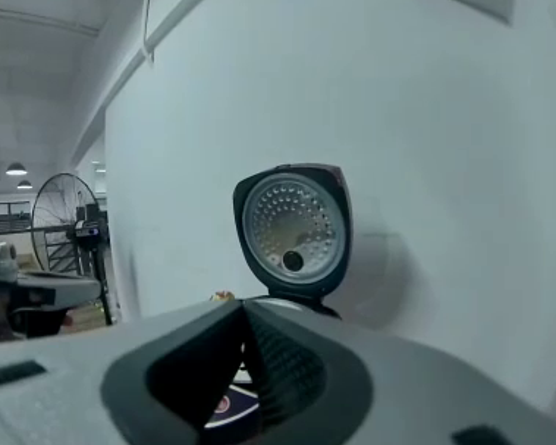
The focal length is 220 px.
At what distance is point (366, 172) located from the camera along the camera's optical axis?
0.49 meters

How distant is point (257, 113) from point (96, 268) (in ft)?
4.54

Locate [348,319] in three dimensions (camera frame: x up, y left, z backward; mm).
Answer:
(-249, -182, -552)

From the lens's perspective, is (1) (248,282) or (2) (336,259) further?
(1) (248,282)

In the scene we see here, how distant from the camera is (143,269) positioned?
1.26 metres

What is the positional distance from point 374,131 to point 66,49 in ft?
12.39

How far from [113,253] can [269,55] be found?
6.429ft

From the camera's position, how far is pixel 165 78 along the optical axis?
90.2 cm

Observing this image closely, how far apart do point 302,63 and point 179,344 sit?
2.176 ft

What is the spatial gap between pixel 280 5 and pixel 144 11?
1.08 m

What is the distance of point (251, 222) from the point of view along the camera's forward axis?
506 mm

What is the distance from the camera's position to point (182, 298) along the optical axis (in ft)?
3.30

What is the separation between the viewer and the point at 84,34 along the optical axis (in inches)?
57.95

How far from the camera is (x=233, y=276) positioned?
0.78 meters

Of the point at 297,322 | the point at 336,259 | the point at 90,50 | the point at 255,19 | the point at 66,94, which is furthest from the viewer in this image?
the point at 66,94

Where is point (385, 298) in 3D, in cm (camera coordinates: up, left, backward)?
(-17.9, -25.0, -49.6)

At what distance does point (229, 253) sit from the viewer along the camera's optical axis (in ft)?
2.54

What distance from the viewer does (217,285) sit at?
0.83m

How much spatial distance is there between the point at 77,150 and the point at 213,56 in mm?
3405

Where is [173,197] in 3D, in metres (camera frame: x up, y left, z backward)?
(0.110, 0.480, -0.948)

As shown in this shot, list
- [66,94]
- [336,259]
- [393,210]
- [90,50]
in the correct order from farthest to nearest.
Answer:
1. [66,94]
2. [90,50]
3. [393,210]
4. [336,259]

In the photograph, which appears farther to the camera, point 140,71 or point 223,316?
point 140,71

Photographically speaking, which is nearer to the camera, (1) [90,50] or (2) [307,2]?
(2) [307,2]
